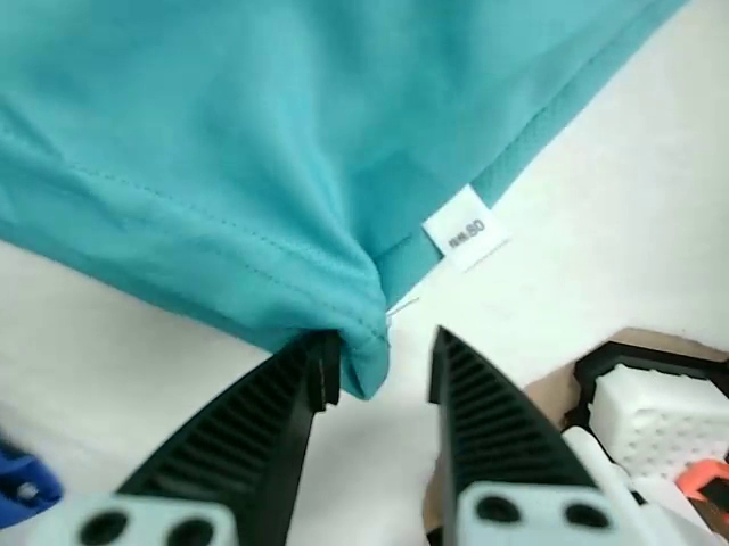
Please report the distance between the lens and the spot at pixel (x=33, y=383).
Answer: 13.7 centimetres or so.
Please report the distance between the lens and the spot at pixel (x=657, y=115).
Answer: 12.9 centimetres or so.
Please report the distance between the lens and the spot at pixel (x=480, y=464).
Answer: 8.4 centimetres or so.
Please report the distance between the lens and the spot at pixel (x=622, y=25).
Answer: 11.4 centimetres or so.
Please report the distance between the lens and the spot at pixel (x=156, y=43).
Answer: 10.0 centimetres or so.
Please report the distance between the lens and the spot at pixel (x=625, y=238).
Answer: 15.0 centimetres or so.
